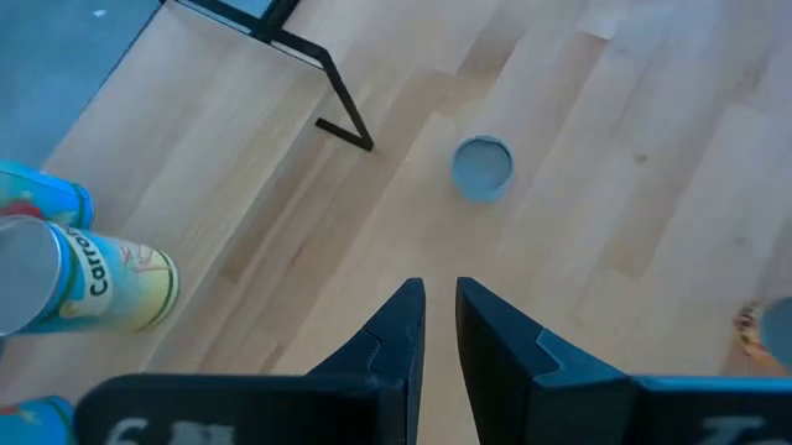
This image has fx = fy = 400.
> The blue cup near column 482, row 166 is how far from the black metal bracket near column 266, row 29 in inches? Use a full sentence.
The 3D distance between the black metal bracket near column 266, row 29 and the blue cup near column 482, row 166 comes to 9.5 inches.
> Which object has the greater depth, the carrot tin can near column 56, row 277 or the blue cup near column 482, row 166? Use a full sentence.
In terms of distance to the camera, between the carrot tin can near column 56, row 277 and the blue cup near column 482, row 166 the larger belongs to the blue cup.
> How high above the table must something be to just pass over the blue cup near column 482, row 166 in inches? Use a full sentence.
The top of the blue cup near column 482, row 166 is 1.1 inches above the table.
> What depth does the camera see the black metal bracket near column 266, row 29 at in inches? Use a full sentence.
Judging by eye, the black metal bracket near column 266, row 29 is 12.5 inches from the camera.
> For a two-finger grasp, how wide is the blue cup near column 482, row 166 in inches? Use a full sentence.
The true width of the blue cup near column 482, row 166 is 2.5 inches.
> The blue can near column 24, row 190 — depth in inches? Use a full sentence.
The blue can near column 24, row 190 is at a depth of 11.2 inches.
